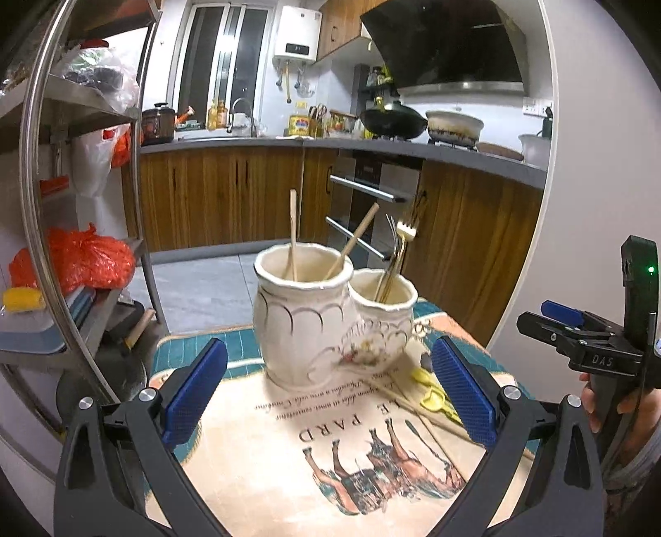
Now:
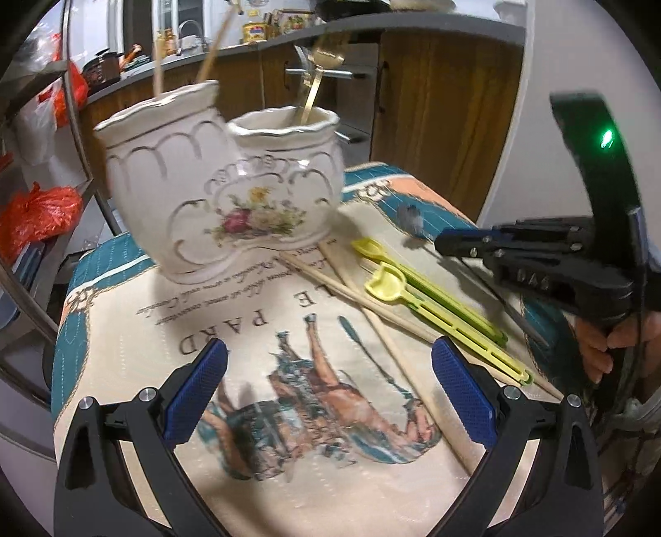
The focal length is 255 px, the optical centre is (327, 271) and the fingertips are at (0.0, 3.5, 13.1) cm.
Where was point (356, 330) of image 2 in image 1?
[416, 428]
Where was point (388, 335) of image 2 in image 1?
[435, 431]
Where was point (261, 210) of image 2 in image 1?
[365, 352]
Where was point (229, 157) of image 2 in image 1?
[355, 319]
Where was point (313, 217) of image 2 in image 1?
[392, 357]
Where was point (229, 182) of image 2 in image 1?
[352, 335]
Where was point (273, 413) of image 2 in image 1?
[372, 475]
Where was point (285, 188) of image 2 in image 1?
[383, 341]
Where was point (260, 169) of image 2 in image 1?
[372, 329]
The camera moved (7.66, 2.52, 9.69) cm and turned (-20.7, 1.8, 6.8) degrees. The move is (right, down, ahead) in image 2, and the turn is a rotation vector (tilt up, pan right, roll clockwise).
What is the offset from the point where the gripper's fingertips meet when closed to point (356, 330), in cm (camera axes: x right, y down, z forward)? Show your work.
In image 1: (416, 428)
Lens distortion: too large to triangulate
Depth ≈ 15.3 cm
Right of the camera = (x − centre x) × depth ÷ focal length = (356 − 327) × 15.3 ÷ 255 = 1.7 cm
Down from the camera = (y − centre y) × depth ÷ focal length = (330 − 271) × 15.3 ÷ 255 = 3.5 cm
From the fingertips = (right, down, depth) − fingertips = (1.7, 3.5, 15.3) − (0.0, 3.5, 13.1) = (1.7, 0.0, 2.2) cm
Between the fingers? no
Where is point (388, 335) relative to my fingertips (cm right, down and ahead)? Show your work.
In image 1: (435, 431)
Lens distortion: too large to triangulate
Depth ≈ 15.0 cm
Right of the camera ≈ 3.8 cm
Down from the camera ≈ 3.9 cm
From the fingertips = (right, down, depth) − fingertips = (3.8, 3.9, 15.0) − (0.0, 3.5, 13.1) = (3.8, 0.4, 1.9) cm
Between the fingers? no
